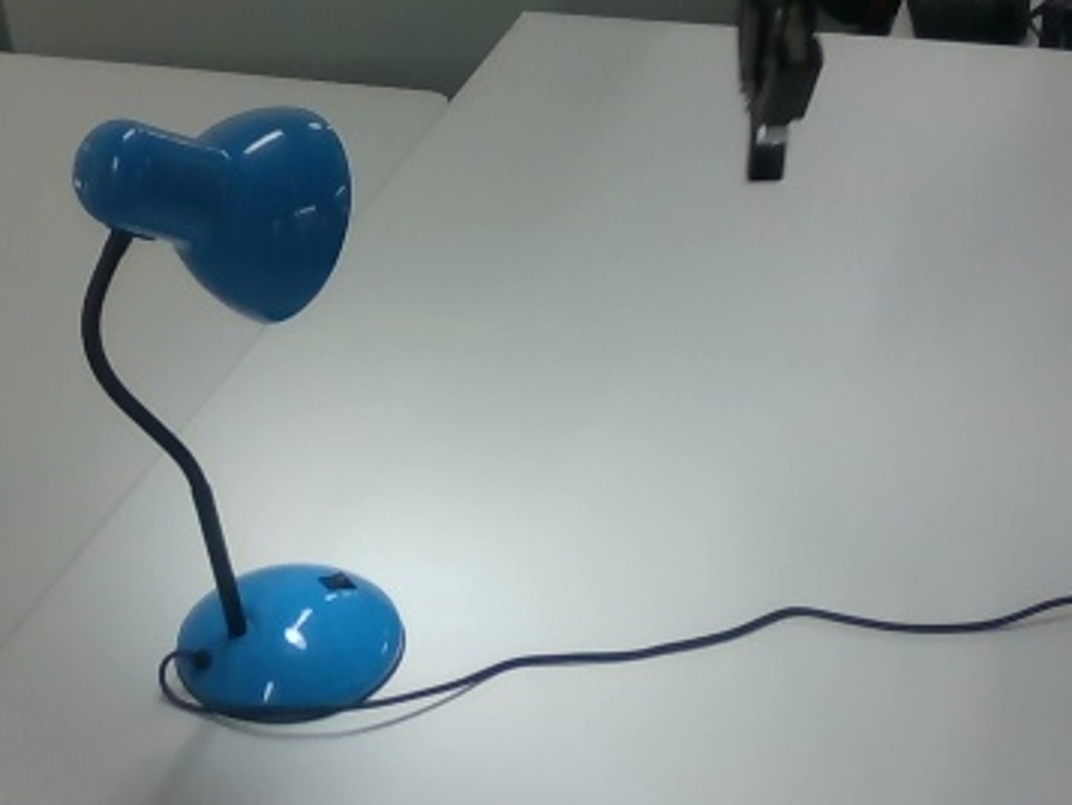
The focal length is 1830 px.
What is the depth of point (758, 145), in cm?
108.0
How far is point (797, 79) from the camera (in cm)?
101.1
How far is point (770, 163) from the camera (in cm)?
108.0
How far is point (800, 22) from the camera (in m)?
1.009
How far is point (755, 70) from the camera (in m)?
1.047
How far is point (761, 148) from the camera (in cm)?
107.3
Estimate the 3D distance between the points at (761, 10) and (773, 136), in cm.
7.8
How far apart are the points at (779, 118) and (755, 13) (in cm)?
6.1
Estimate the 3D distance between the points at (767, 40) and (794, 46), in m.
0.029
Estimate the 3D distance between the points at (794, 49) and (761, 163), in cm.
9.0
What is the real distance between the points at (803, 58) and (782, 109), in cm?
4.8
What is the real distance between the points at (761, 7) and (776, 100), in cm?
5.3
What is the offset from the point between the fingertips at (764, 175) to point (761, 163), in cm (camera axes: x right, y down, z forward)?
-0.5, -0.4, -1.9
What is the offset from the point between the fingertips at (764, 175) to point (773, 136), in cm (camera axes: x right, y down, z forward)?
0.1, -1.9, -2.3
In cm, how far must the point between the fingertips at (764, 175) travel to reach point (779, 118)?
5.4
